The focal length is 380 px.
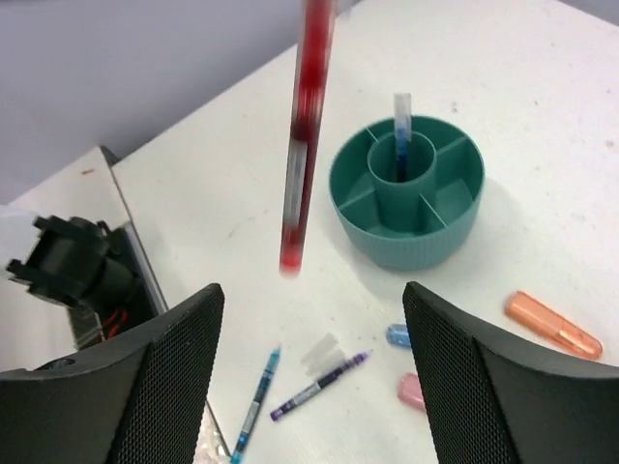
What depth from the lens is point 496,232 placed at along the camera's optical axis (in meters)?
0.42

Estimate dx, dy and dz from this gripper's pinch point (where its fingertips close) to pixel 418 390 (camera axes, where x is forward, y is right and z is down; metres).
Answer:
(0.206, 0.096, 0.125)

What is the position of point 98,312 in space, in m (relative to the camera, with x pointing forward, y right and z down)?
(0.469, -0.272, 0.093)

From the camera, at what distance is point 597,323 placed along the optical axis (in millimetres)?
354

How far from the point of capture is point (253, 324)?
0.44 meters

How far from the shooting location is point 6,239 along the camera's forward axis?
357mm

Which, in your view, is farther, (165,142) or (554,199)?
(165,142)

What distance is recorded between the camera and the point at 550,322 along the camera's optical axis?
352 millimetres

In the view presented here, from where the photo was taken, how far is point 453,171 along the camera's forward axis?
40.4cm

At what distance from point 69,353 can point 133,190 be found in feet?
0.82

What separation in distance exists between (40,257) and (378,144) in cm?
35.1

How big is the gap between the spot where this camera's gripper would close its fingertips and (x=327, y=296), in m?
0.29

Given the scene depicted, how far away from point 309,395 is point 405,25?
1.877 feet

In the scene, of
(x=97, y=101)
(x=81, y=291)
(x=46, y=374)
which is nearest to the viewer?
(x=46, y=374)

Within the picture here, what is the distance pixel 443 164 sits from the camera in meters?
0.39

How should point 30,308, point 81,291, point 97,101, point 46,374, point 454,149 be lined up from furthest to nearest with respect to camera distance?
point 97,101, point 30,308, point 81,291, point 454,149, point 46,374

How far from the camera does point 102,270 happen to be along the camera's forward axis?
1.412 ft

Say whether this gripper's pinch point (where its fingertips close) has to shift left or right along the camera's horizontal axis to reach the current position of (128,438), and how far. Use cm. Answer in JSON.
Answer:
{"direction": "left", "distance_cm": 3.4}

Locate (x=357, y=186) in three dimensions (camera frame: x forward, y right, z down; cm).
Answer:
(44.5, 4.7, -6.1)

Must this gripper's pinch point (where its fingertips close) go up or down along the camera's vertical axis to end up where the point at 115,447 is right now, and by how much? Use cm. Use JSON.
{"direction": "down", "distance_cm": 2.0}

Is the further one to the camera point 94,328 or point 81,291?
point 94,328

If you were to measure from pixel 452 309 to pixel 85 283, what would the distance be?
1.357 feet

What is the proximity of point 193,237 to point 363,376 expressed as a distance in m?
0.29

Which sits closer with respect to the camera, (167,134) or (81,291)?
(81,291)

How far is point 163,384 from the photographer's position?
8.7 centimetres

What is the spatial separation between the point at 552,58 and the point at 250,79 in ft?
1.49

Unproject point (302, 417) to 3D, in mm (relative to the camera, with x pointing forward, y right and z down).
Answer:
(381, -15, 180)
